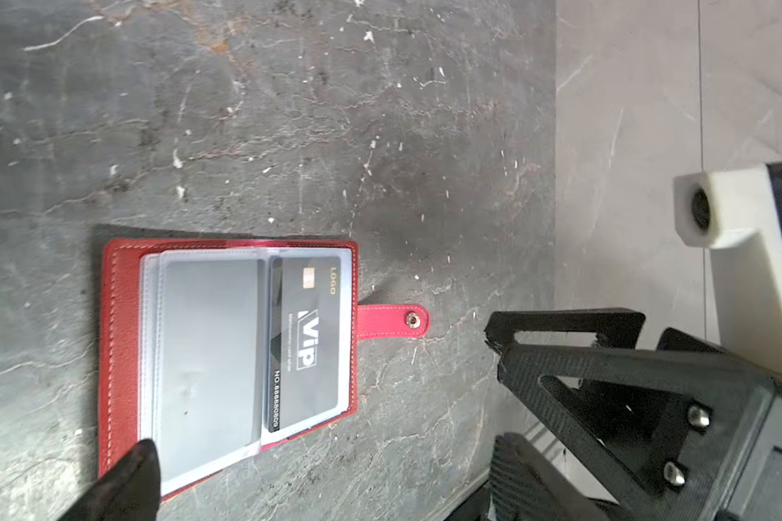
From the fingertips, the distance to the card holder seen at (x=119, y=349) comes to 110 millimetres.
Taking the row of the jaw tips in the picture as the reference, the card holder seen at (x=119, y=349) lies above it.
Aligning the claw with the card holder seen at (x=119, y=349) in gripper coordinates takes 81 millimetres to the left and 29 millimetres down.
